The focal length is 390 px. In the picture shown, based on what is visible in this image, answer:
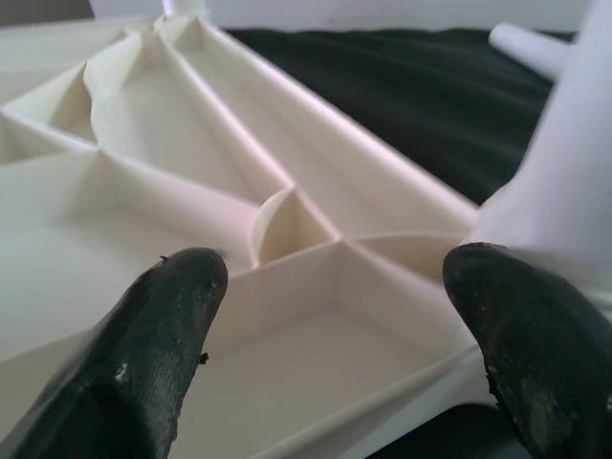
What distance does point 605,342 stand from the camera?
0.060 meters

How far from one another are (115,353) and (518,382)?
7.0 cm

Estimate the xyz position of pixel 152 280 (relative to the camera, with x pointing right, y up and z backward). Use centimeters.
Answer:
(-3.0, -1.0, -7.4)

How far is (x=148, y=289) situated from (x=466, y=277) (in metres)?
0.069

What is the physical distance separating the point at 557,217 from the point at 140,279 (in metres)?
0.093

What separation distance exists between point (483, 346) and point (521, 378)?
0.043 feet

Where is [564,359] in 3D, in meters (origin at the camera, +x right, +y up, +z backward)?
(0.042, -0.022, -0.063)

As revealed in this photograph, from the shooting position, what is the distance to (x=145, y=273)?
7.8cm

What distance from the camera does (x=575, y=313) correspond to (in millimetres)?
66

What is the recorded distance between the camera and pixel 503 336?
75 millimetres

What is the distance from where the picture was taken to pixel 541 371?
0.216 ft

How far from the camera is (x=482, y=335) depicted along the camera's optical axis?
83 mm

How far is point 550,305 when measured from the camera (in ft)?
0.225

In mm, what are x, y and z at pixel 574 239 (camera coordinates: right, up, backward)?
(61, -3, -87)

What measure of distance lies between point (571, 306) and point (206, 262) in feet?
0.242

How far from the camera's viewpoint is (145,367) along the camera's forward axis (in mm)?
61

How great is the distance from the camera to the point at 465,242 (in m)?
0.114
